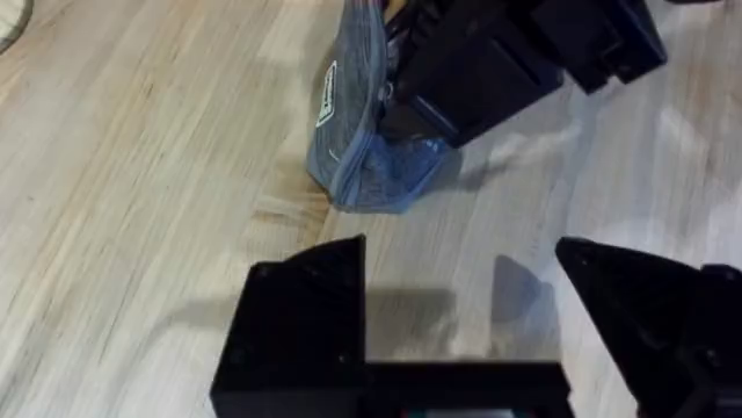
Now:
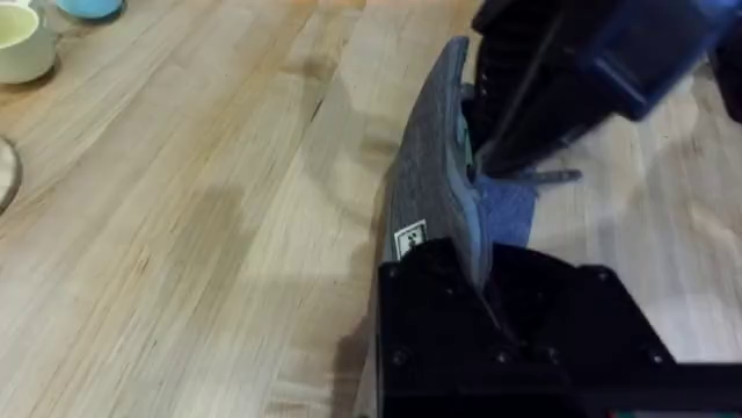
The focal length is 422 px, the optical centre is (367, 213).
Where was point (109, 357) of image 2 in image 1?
[125, 163]
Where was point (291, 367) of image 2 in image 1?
[274, 185]
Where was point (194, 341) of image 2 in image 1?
[194, 157]
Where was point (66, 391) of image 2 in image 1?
[94, 187]
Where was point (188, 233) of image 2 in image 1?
[187, 63]
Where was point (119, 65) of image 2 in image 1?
out of view
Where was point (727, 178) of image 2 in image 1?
out of view
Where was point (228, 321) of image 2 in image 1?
[223, 143]
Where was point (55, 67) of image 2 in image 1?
out of view
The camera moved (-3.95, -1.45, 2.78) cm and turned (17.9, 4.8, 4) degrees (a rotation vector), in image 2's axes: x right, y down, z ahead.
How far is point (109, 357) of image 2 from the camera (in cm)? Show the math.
In image 1: (125, 163)
Lens distortion: small
With the camera's turn undone = (125, 163) rotated by (-17.9, -4.8, -4) degrees = (72, 317)
Disparity in y = 317 - 357 = -40 px
Pixels from centre = 317 - 213 = 104 px
Depth = (focal length * move down - pixels from centre * move ahead) / disparity = (422 * (-1.45) - 104 * 2.78) / (-40) = (-611.9 - 289.12) / (-40) = -901.02 / (-40) = 22.5 cm
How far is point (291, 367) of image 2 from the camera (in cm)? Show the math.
In image 1: (274, 185)
Lens distortion: small
With the camera's turn undone = (274, 185) rotated by (-17.9, -4.8, -4) degrees = (235, 328)
Disparity in x = 235 - 291 = -56 px
Pixels from centre = 235 - 367 = -132 px
Depth = (focal length * move right - pixels from centre * move ahead) / disparity = (422 * (-3.95) - (-132) * 2.78) / (-56) = (-1666.9 - (-366.96)) / (-56) = -1299.94 / (-56) = 23.2 cm
